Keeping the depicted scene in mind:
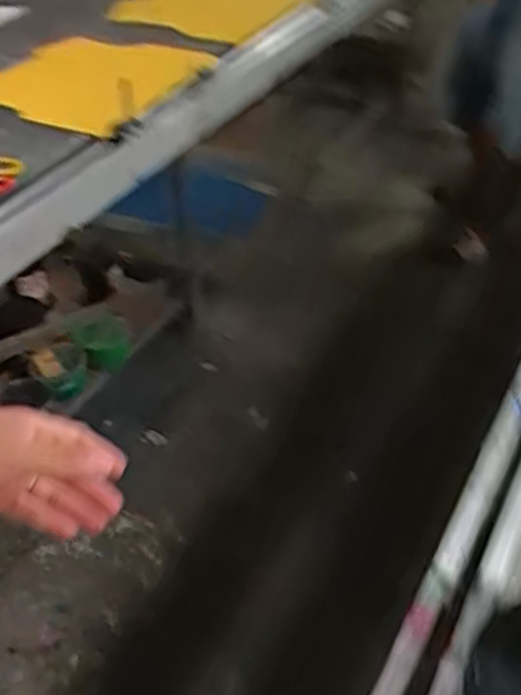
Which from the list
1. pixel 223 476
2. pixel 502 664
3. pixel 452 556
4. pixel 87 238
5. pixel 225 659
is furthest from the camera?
pixel 87 238

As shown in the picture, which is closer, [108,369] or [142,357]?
[108,369]

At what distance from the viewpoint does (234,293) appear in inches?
86.03

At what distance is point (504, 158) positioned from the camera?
8.154 ft

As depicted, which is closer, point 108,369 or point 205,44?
point 205,44

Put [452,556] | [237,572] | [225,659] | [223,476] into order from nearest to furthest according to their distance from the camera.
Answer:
[452,556] < [225,659] < [237,572] < [223,476]

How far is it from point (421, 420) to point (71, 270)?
104.6 centimetres

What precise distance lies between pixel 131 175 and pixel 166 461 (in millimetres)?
900

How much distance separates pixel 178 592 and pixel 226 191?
1018 millimetres

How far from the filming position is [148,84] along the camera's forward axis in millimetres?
1645

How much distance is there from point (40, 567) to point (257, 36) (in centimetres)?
134.7

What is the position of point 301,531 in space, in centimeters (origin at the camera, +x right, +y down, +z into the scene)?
(9.8, 45.0, 186.3)

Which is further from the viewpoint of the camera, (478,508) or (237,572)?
(237,572)

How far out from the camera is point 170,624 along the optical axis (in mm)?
1608

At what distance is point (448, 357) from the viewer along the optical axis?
1952 mm

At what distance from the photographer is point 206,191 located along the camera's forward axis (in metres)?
1.960

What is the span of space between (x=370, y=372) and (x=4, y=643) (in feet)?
3.721

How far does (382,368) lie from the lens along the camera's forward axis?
2.066 meters

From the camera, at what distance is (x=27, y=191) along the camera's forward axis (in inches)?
45.79

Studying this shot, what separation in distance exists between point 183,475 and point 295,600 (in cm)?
41.5

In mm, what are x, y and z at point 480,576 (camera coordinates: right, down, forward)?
(177, 185, 623)

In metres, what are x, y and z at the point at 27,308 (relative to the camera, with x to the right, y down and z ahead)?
(-0.585, -0.099, 1.874)

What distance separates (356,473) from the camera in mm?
1949
